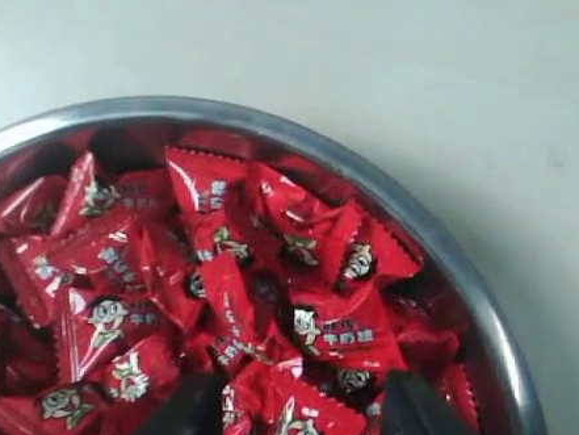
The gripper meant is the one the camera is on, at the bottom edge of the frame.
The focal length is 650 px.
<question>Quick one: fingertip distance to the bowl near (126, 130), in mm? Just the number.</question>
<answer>121</answer>
